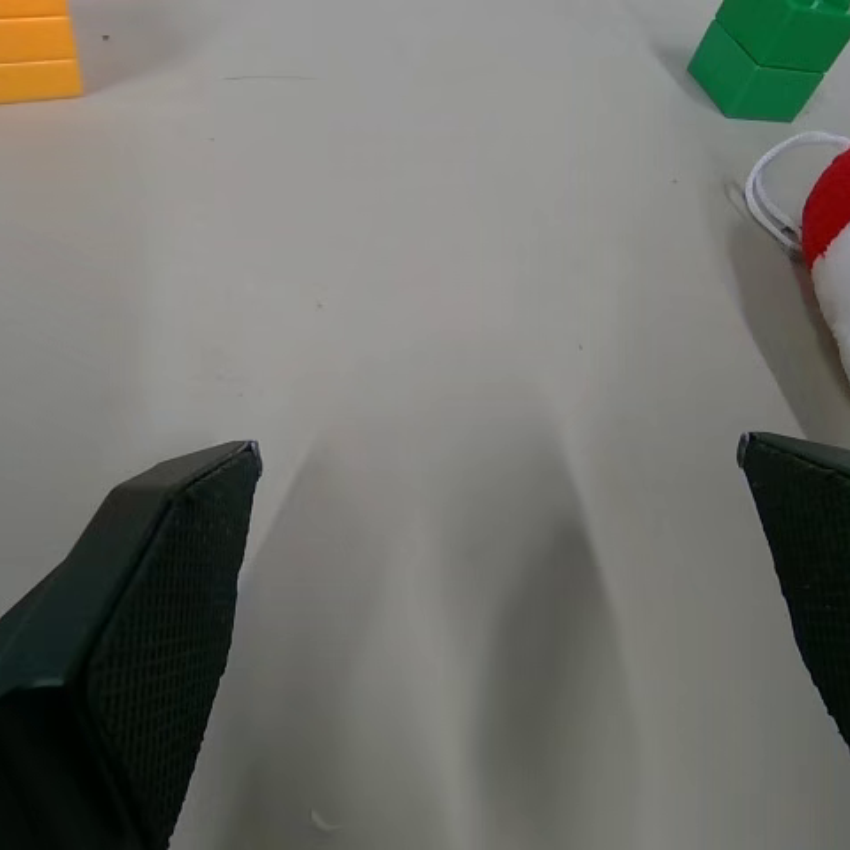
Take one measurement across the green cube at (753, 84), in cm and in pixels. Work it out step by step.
Real span ≈ 4.2 cm
Edge pixels: (694, 55), (800, 107)
Apparent span = √((800 − 694)² + (107 − 55)²) = 118 px
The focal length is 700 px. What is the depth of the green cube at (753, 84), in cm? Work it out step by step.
Depth = focal length × real span ÷ apparent span = 700 × 4.2 ÷ 118 = 24.9 cm
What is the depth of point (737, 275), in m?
0.188
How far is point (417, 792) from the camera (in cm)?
9.9
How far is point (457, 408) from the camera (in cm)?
14.0
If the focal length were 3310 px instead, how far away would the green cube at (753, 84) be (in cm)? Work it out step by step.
Depth = focal length × real span ÷ apparent span = 3310 × 4.2 ÷ 118 = 117.8 cm
